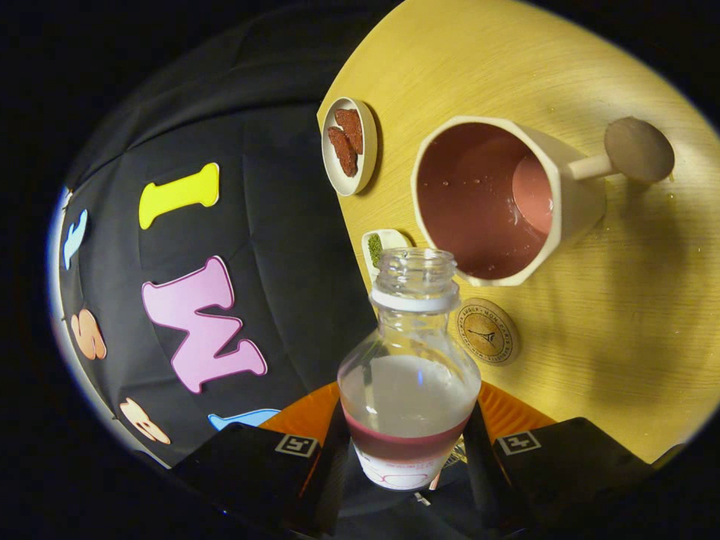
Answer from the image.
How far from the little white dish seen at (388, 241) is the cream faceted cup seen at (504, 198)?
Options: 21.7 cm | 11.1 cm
21.7 cm
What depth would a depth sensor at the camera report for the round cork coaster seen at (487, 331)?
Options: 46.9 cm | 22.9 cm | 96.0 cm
22.9 cm
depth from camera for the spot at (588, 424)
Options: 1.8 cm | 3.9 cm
3.9 cm
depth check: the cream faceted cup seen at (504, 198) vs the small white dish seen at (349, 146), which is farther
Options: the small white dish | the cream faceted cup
the small white dish
